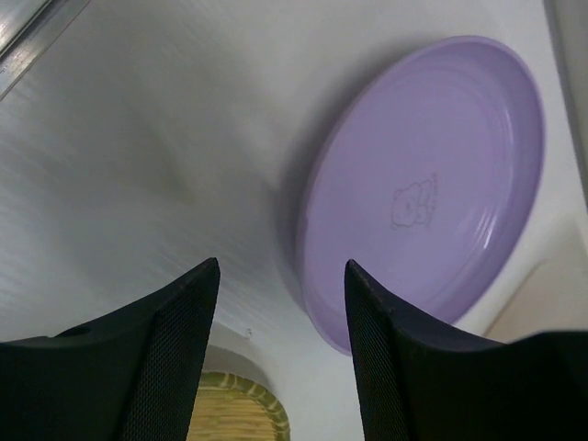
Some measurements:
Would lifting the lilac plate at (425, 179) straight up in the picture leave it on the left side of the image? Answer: no
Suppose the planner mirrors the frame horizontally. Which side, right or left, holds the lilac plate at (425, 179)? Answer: left
